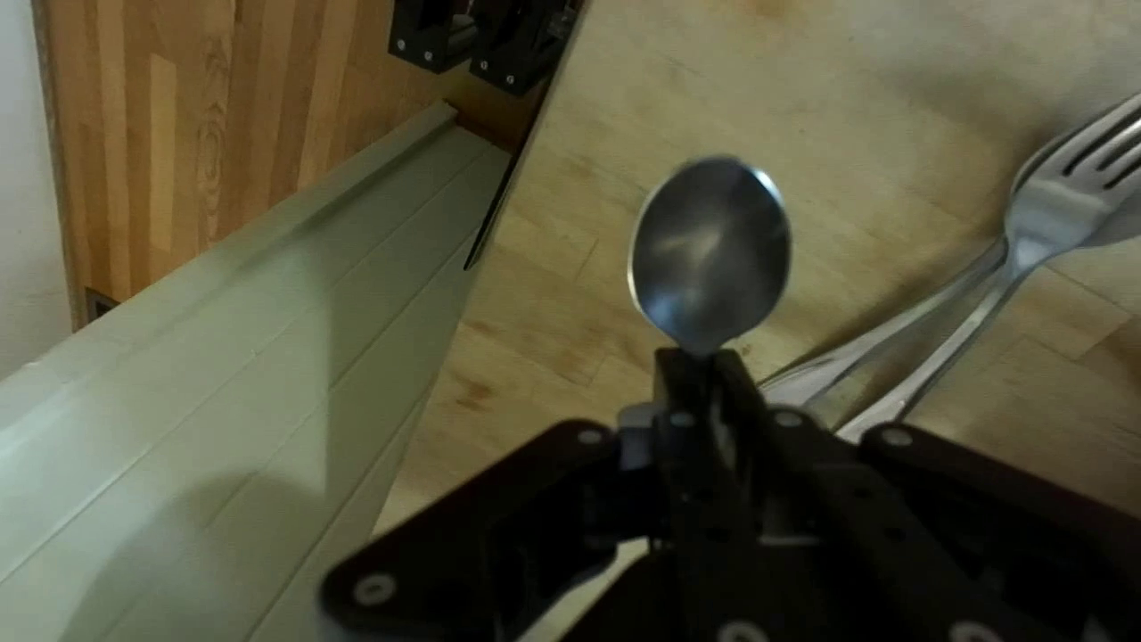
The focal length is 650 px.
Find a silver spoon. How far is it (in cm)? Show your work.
Position in the image: (707, 270)
Endpoints: (646, 317), (775, 188)
Apparent size = √((775 − 646)² + (317 − 188)²) = 182 px
True size ≈ 4.3 cm
Distance from the camera = focal length × true size / apparent size = 650 × 4.3 / 182 = 15.4 cm
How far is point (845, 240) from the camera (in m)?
0.225
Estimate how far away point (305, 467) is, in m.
0.604
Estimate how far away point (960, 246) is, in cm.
21.6
